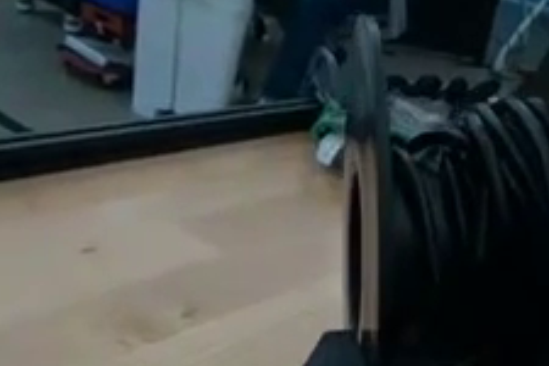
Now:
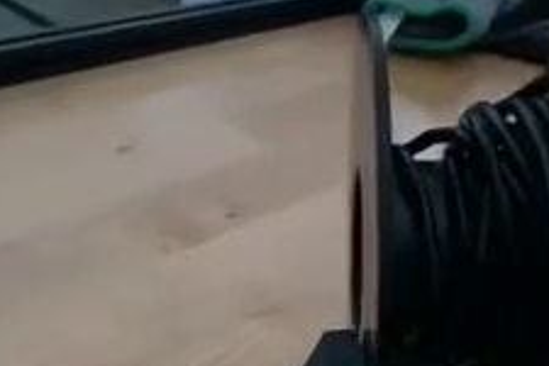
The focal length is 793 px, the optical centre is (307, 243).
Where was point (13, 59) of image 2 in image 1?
out of view
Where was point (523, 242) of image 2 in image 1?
moved
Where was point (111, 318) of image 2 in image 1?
out of view
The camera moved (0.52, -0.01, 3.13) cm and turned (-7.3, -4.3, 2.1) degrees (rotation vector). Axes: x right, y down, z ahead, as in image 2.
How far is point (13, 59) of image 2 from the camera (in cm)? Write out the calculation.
Match in image 1: out of view, so can't triangulate
Depth ≈ 40.2 cm
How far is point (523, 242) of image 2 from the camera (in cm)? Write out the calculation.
Match in image 1: it moved, so can't triangulate
Depth ≈ 12.5 cm
